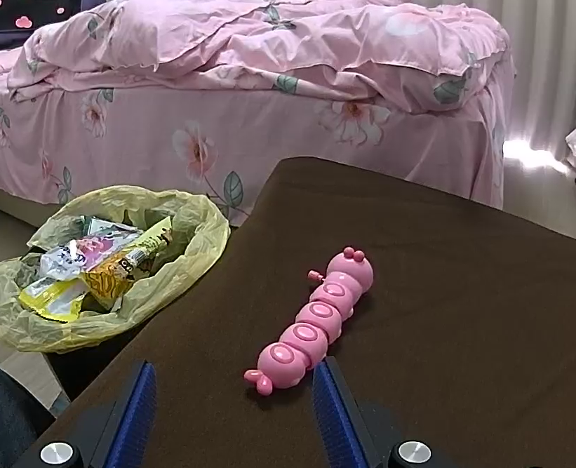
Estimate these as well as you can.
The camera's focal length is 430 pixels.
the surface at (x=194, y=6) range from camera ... 74.3 cm
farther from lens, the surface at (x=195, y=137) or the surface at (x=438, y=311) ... The surface at (x=195, y=137)
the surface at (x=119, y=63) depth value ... 74.7 cm
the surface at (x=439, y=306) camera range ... 35.5 cm
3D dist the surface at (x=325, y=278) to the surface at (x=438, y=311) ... 10.3 cm
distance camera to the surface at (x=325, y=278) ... 34.0 cm
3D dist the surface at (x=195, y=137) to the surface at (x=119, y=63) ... 21.6 cm
